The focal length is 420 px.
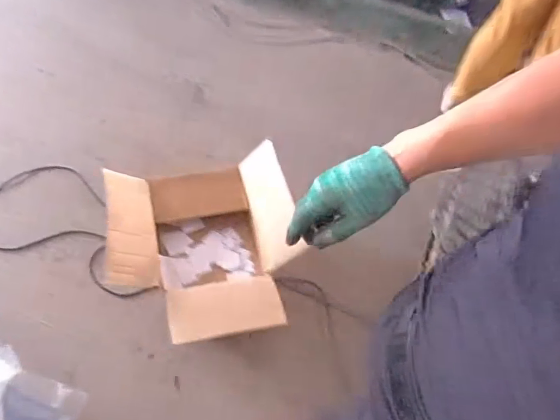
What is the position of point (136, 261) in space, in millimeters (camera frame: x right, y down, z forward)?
(-445, 160, 1254)

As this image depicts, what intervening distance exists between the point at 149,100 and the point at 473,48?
57.57 inches

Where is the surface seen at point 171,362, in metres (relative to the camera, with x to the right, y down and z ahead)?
(-0.339, 0.475, 1.286)

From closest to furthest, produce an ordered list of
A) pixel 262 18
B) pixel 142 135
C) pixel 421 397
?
pixel 421 397 → pixel 142 135 → pixel 262 18

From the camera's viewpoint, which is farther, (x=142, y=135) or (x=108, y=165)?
(x=142, y=135)

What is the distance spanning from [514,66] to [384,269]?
1.006 meters

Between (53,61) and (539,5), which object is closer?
(539,5)

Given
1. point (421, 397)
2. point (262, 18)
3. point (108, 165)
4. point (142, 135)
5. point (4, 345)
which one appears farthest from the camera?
point (262, 18)

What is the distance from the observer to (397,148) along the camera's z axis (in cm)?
52.5

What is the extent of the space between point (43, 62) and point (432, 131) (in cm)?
201.4

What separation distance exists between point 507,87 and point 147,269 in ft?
3.448

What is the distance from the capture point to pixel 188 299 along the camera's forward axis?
1248mm

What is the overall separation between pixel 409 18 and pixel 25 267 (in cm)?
224.8

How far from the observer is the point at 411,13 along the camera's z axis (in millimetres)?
2404

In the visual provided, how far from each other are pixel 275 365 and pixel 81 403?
58.6 cm

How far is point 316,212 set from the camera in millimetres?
527

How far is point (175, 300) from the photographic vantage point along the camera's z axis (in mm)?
1234

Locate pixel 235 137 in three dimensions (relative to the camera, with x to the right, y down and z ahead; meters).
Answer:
(-0.267, -0.417, 2.419)

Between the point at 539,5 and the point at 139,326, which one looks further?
the point at 539,5

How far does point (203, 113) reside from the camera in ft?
7.491

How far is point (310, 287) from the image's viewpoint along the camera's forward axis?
1528 mm

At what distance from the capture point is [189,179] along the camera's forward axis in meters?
1.531

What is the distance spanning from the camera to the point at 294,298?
147.8 cm
